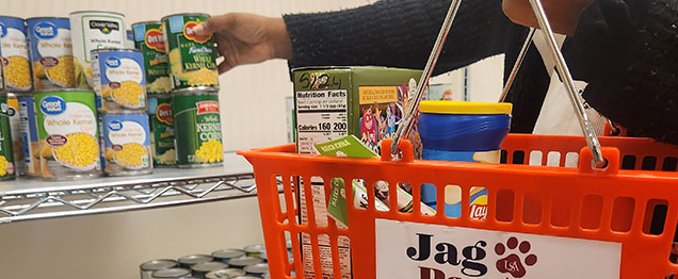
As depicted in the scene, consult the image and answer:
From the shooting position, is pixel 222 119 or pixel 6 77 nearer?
pixel 6 77

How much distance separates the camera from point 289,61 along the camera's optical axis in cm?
89

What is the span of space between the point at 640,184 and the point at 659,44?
0.40ft

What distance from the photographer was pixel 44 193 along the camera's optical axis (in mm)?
616

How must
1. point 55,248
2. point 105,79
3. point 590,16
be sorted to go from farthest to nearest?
point 55,248, point 105,79, point 590,16

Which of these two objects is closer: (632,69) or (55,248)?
(632,69)

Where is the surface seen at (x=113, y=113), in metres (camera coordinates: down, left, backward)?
(-0.04, 0.37, -0.74)

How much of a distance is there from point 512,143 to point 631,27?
0.21 meters

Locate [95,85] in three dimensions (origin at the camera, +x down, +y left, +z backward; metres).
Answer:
(-0.09, 0.40, -0.74)

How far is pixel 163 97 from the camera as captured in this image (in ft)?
2.76

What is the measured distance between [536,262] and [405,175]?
0.33 feet

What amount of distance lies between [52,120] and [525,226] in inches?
27.2

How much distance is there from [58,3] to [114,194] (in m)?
0.54

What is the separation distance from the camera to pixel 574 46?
356mm

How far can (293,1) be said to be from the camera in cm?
124

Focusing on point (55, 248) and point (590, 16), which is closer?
point (590, 16)

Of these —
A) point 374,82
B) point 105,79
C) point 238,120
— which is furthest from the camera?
point 238,120

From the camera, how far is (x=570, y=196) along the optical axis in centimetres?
29

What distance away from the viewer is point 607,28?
325 millimetres

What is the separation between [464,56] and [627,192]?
24.6 inches

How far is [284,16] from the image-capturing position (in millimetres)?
893

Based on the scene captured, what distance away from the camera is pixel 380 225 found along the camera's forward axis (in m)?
0.34

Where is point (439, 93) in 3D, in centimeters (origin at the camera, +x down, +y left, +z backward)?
(-12, -26, -123)
